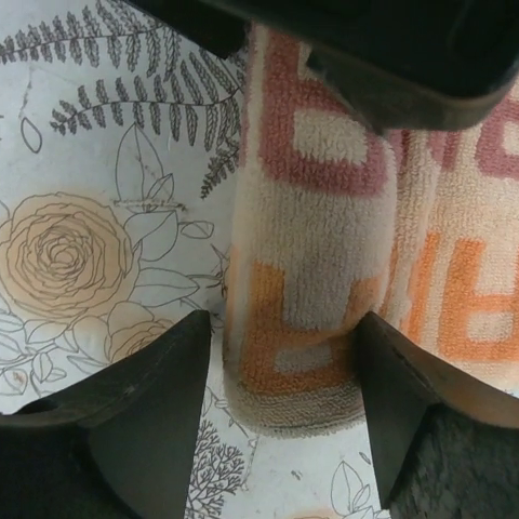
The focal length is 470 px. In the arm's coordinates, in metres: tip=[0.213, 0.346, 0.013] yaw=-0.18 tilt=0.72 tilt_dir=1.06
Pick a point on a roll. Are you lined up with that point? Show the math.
Roll: at (308, 249)
Where the gripper would land, going straight down: (281, 319)
Offset right in the picture ≈ 0.000 m
Offset up in the picture ≈ 0.027 m
Picture right, in the arm's axes = (cos(yaw), sin(yaw)) = (cos(-0.18), sin(-0.18)) = (0.984, -0.179)
Picture up, in the arm's axes = (-sin(yaw), cos(yaw)) = (0.179, 0.984)
Move = offset right × picture right + offset up × picture up = 0.000 × (0.984, -0.179) + 0.027 × (0.179, 0.984) = (0.005, 0.027) m
Target = tip + move = (0.213, 0.346) + (0.005, 0.027) = (0.218, 0.373) m
Distance to move = √(0.005² + 0.027²) = 0.027 m
Lined up (within 0.02 m)? 0.027 ≥ 0.02, so no
